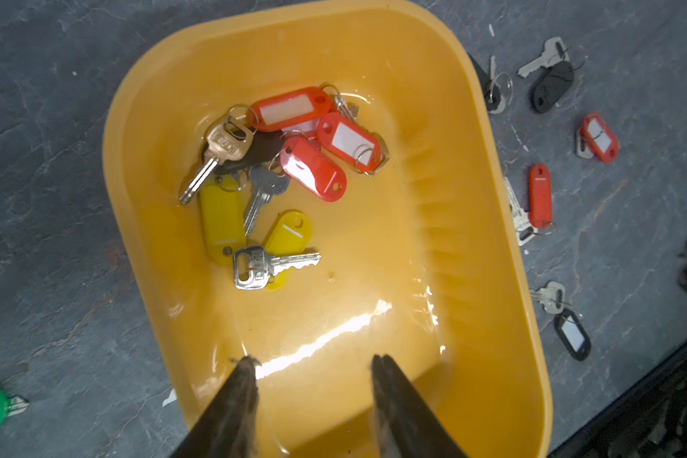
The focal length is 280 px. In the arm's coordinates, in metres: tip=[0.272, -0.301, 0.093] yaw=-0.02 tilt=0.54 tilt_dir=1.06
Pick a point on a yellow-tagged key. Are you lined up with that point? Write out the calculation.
Yellow-tagged key: pixel (220, 203)
Spot straight below the gripper: (278, 295)
Gap right in the image ≈ -0.034 m
Gap up in the image ≈ 0.052 m
Image right, in the arm's axes = (cos(yaw), sin(yaw)) = (cos(-0.02), sin(-0.02)) = (1.000, -0.020)
Image up, in the arm's axes = (-sin(yaw), cos(yaw)) = (0.020, 1.000)
Move = gap right * image right + gap up * image up = -0.034 * (1.000, -0.020) + 0.052 * (0.020, 1.000) = (-0.033, 0.053) m
Goal = tip + move = (0.272, -0.301) + (-0.033, 0.053) = (0.239, -0.248) m
Length of the move = sqrt((-0.033)^2 + 0.053^2) = 0.062 m
Lined up (within 0.02 m)? 0.062 >= 0.02, so no
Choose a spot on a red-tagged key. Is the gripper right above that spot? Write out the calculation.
Red-tagged key: pixel (310, 167)
Spot straight below the gripper: (278, 295)
Gap right in the image ≈ 0.018 m
Gap up in the image ≈ 0.073 m
Image right, in the arm's axes = (cos(yaw), sin(yaw)) = (cos(-0.02), sin(-0.02)) = (1.000, -0.020)
Image up, in the arm's axes = (-sin(yaw), cos(yaw)) = (0.020, 1.000)
Move = gap right * image right + gap up * image up = 0.018 * (1.000, -0.020) + 0.073 * (0.020, 1.000) = (0.019, 0.073) m
Goal = tip + move = (0.272, -0.301) + (0.019, 0.073) = (0.291, -0.228) m
Length of the move = sqrt(0.019^2 + 0.073^2) = 0.075 m
Lined up (within 0.02 m)? 0.075 >= 0.02, so no
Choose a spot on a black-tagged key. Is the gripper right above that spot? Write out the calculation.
Black-tagged key: pixel (268, 140)
Spot straight below the gripper: (278, 295)
Gap right in the image ≈ -0.007 m
Gap up in the image ≈ 0.087 m
Image right, in the arm's axes = (cos(yaw), sin(yaw)) = (cos(-0.02), sin(-0.02)) = (1.000, -0.020)
Image up, in the arm's axes = (-sin(yaw), cos(yaw)) = (0.020, 1.000)
Move = gap right * image right + gap up * image up = -0.007 * (1.000, -0.020) + 0.087 * (0.020, 1.000) = (-0.005, 0.087) m
Goal = tip + move = (0.272, -0.301) + (-0.005, 0.087) = (0.267, -0.214) m
Length of the move = sqrt((-0.005)^2 + 0.087^2) = 0.087 m
Lined up (within 0.02 m)? 0.087 >= 0.02, so no
